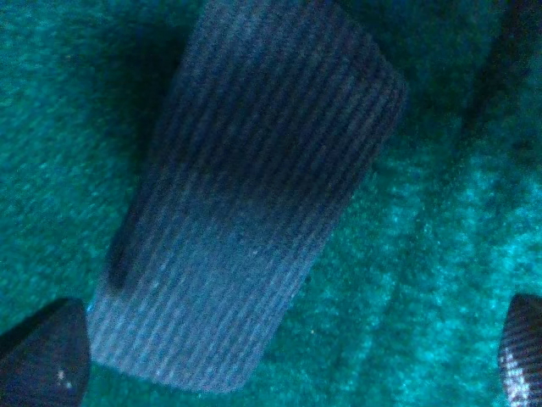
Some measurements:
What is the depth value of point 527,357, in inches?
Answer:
4.1 in from the camera.
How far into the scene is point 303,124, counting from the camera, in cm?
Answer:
I'd say 12.1 cm.
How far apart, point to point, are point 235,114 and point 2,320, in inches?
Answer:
4.3 in
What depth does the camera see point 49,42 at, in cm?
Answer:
Its depth is about 13.5 cm.
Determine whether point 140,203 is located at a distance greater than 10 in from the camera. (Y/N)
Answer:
N
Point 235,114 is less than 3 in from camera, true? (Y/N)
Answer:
N
